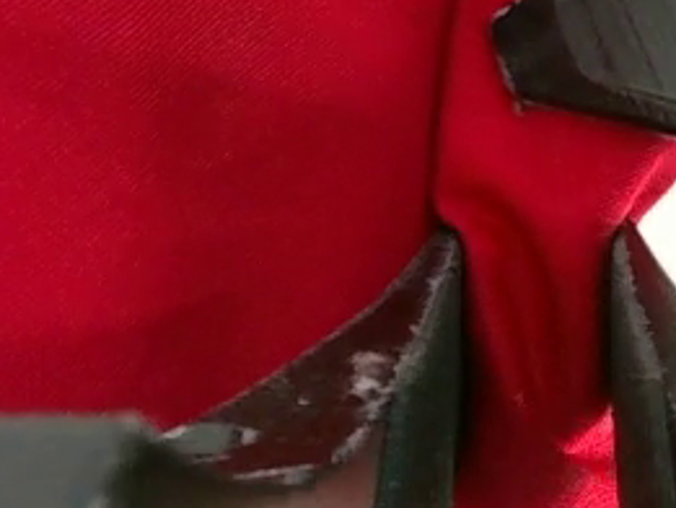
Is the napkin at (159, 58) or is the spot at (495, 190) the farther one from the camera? The spot at (495, 190)
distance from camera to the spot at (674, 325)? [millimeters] 102 millimeters
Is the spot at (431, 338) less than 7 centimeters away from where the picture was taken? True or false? False
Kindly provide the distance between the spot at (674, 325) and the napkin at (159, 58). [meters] 0.065 meters
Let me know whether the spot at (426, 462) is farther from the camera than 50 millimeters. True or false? True
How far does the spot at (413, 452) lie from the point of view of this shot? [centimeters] 9.7 centimeters
